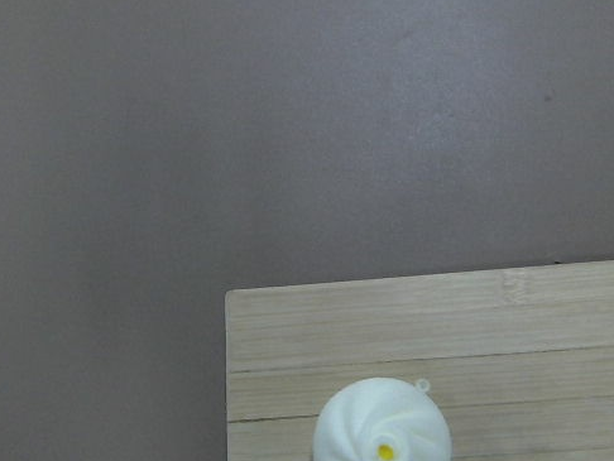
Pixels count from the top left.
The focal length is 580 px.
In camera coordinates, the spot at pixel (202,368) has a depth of 30.3 cm.
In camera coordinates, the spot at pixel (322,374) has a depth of 27.9 cm.
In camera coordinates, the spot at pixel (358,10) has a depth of 35.8 cm.
